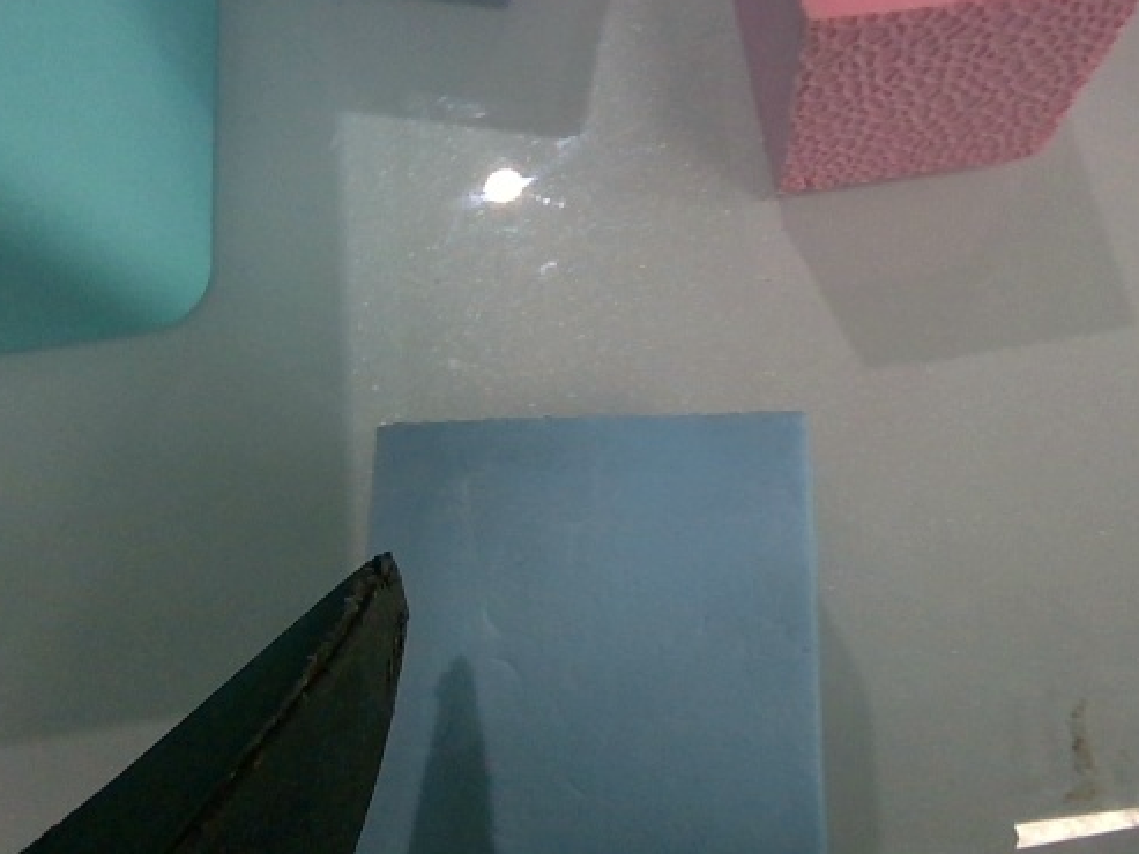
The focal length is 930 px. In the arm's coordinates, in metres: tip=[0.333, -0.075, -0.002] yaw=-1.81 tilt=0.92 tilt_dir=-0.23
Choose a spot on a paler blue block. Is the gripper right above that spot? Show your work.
Paler blue block: pixel (606, 725)
Where the gripper would land: (737, 572)
Gap right in the picture ≈ -0.016 m
Gap up in the picture ≈ -0.018 m
Picture right, in the arm's axes = (cos(yaw), sin(yaw)) = (cos(-1.81), sin(-1.81)) = (-0.237, -0.972)
Picture up, in the arm's axes = (-sin(yaw), cos(yaw)) = (0.972, -0.237)
Move = gap right × picture right + gap up × picture up = -0.016 × (-0.237, -0.972) + (-0.018) × (0.972, -0.237) = (-0.014, 0.020) m
Target = tip + move = (0.333, -0.075) + (-0.014, 0.020) = (0.319, -0.055) m
Distance to move = √((-0.014)² + 0.020²) = 0.024 m
Lined up (within 0.02 m)? 0.024 ≥ 0.02, so no
